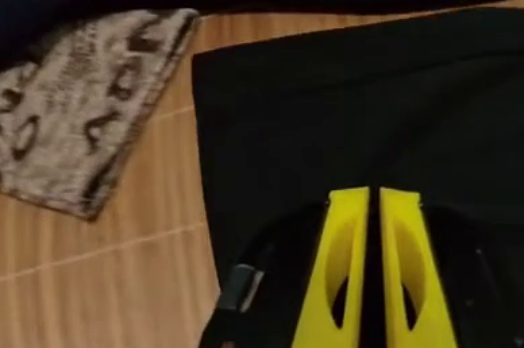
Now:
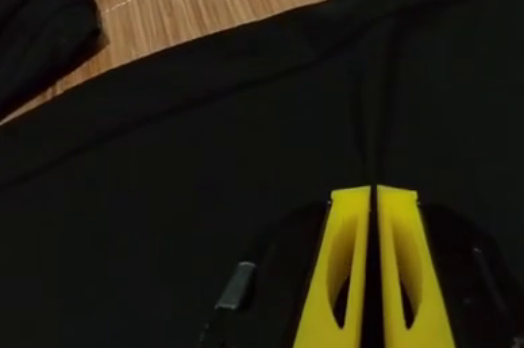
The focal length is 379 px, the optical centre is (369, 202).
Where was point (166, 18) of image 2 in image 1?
out of view
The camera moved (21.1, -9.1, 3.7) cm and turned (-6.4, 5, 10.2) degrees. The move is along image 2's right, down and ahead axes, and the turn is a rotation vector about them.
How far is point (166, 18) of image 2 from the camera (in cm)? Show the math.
Same point in image 1: out of view, so can't triangulate
Estimated depth ≈ 18.3 cm
